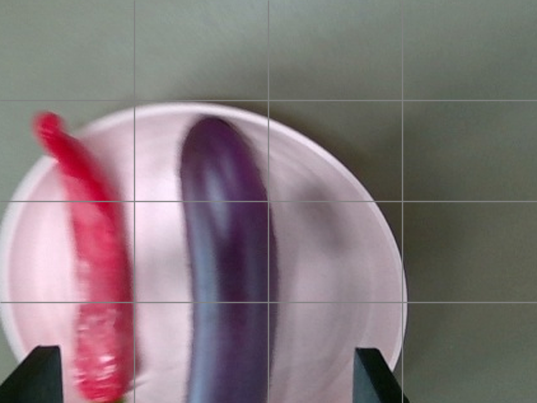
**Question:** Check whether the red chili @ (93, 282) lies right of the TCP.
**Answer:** No.

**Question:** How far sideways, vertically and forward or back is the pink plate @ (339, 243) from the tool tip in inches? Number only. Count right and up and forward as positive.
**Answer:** 2.2, 0.9, 2.9

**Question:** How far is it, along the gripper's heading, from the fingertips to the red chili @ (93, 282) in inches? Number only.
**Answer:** 2.9

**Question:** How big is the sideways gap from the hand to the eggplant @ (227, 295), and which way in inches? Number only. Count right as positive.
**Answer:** 0.2

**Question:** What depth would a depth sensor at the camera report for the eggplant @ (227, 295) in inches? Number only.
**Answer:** 8.2

